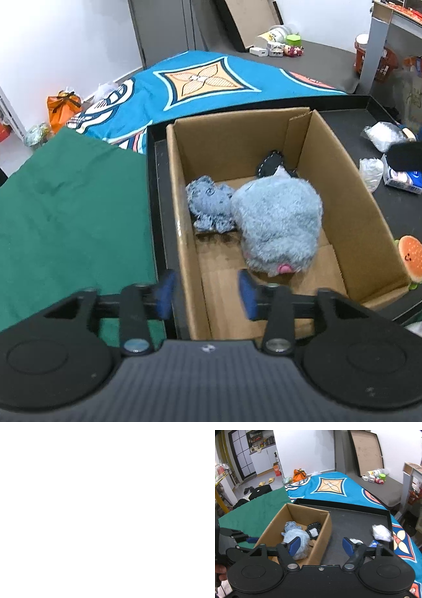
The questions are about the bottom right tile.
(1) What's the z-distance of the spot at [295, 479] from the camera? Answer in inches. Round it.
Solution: Estimated at 52 inches.
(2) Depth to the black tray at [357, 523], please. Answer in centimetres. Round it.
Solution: Depth: 34 centimetres.
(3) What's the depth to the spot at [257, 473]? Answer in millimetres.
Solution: 2058 millimetres or so.
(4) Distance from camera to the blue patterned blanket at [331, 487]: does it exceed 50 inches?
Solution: no
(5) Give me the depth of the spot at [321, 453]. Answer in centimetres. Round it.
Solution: Roughly 135 centimetres from the viewpoint.
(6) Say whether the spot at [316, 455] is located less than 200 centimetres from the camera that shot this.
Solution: yes
